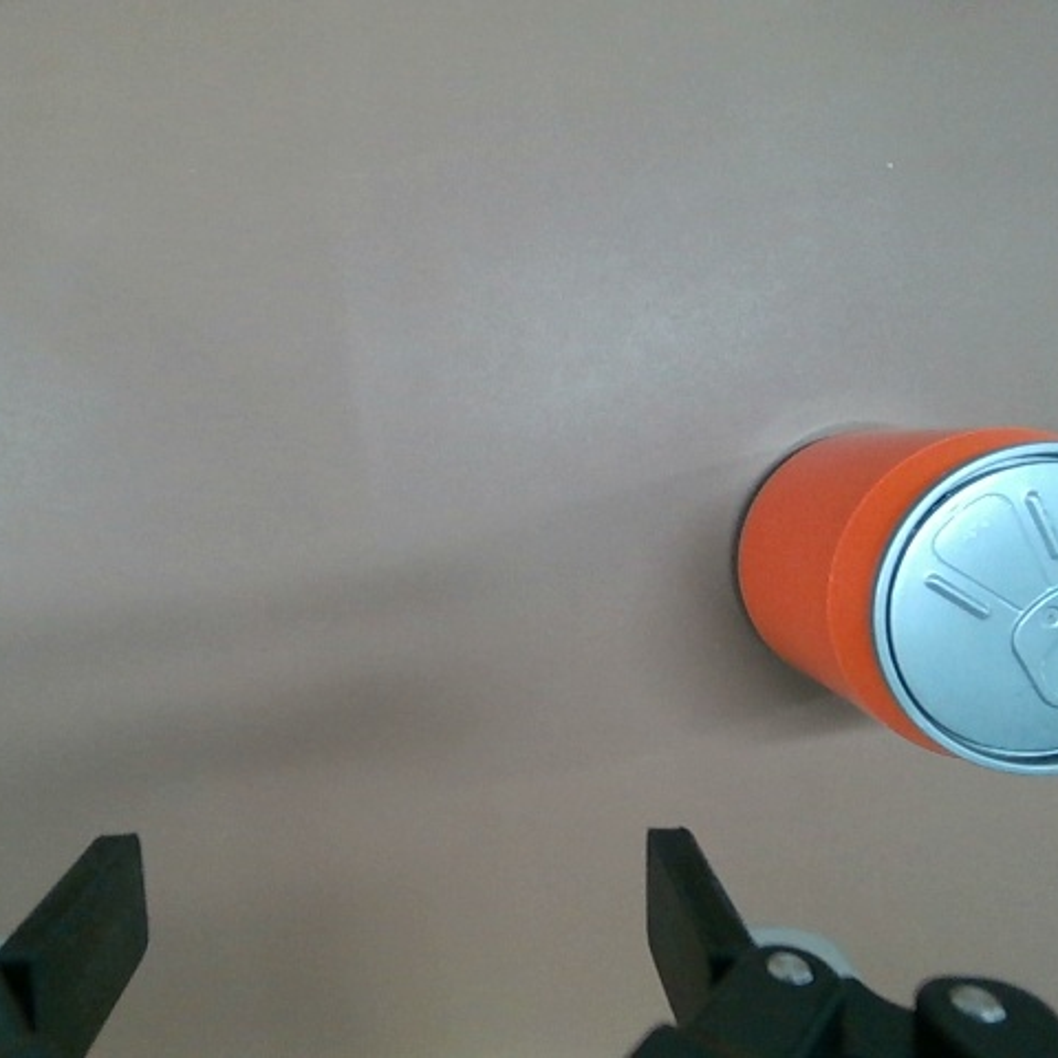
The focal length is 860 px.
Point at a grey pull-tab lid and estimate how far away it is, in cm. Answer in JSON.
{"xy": [1012, 607], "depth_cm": 42.3}
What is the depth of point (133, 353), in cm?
62.5
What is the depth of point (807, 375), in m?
0.609
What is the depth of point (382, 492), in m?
0.630
